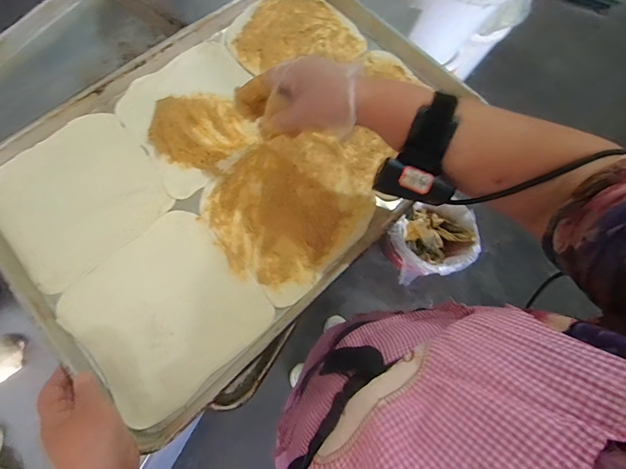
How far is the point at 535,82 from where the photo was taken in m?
1.716

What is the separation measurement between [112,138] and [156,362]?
29.4cm

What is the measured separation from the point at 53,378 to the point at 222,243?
0.214 m

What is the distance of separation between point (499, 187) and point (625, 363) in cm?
15.5

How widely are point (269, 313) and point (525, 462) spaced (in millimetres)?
270

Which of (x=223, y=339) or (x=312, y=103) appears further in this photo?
(x=223, y=339)

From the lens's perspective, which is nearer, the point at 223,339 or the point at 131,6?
the point at 223,339

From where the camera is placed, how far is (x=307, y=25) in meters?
0.535

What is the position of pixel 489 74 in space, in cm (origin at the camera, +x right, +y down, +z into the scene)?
(79.2, -73.2, 162.1)

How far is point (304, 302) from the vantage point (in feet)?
1.332

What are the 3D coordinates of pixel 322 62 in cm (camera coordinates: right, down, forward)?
(0.8, -16.1, 32.0)

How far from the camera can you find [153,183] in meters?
0.444

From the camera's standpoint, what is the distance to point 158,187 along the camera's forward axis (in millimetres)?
443

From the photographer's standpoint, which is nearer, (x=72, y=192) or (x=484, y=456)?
(x=484, y=456)

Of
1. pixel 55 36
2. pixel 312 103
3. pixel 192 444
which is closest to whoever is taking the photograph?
pixel 312 103

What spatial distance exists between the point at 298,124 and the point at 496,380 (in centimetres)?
25.7

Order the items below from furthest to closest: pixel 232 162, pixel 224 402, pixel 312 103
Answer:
pixel 232 162
pixel 224 402
pixel 312 103

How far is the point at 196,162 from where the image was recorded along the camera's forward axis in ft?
1.480

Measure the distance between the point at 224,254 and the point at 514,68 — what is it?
70.00 inches

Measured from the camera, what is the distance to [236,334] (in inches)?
16.33

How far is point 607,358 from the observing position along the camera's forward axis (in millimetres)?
218

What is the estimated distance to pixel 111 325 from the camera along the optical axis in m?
0.393

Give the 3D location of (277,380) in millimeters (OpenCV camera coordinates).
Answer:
(-124, 475, 1211)
